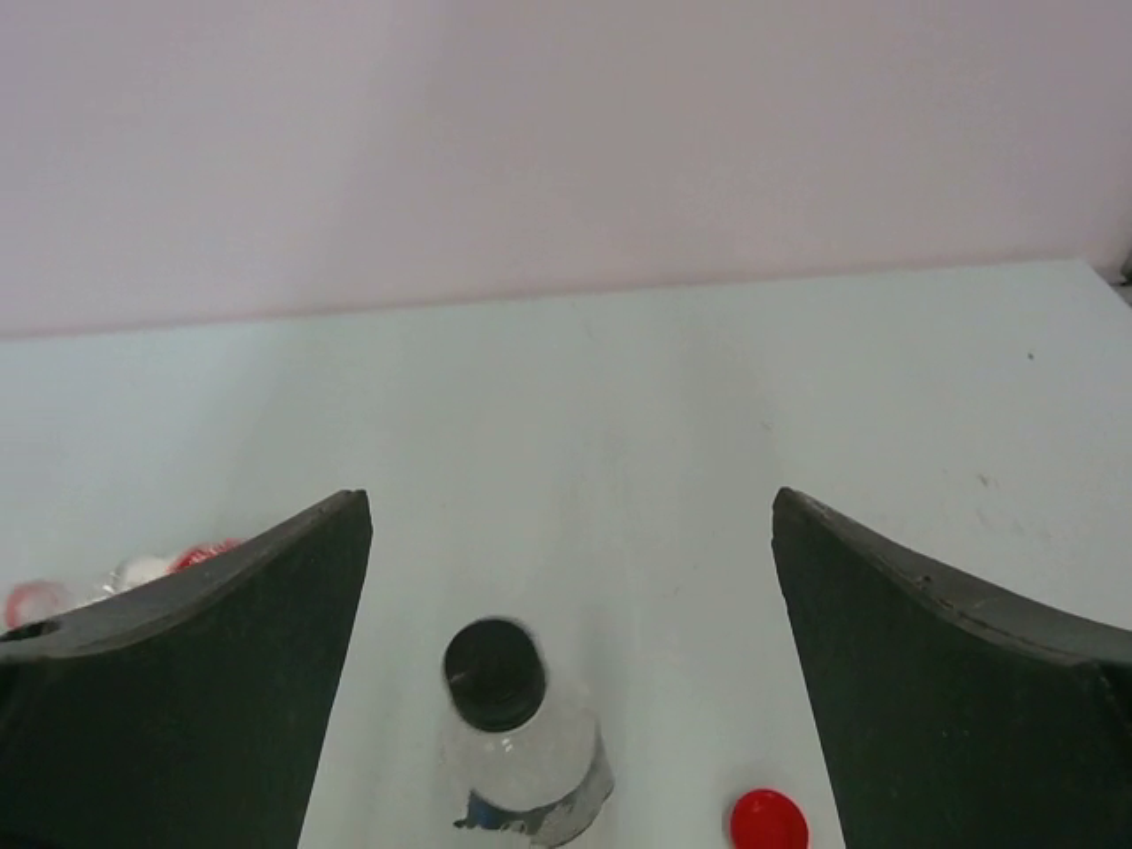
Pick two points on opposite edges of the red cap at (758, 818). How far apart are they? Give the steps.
Physical size ≈ 3.0 cm
Opposite edges: (731, 818), (803, 818)
Size in the image = 803 − 731 = 72 px
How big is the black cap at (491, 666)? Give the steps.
Physical size ≈ 3.3 cm
Opposite edges: (477, 621), (512, 728)
Size in the image = √((512 − 477)² + (728 − 621)²) = 113 px
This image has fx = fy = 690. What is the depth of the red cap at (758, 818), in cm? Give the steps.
Distance = focal length × physical size / size in the image = 690 × 3.0 / 72 = 28.8 cm
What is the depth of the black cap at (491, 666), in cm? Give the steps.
Distance = focal length × physical size / size in the image = 690 × 3.3 / 113 = 20.2 cm
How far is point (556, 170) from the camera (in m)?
0.535
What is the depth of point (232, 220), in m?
0.568
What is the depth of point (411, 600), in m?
0.403
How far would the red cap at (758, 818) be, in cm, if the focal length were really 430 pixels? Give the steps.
Distance = focal length × physical size / size in the image = 430 × 3.0 / 72 = 17.9 cm
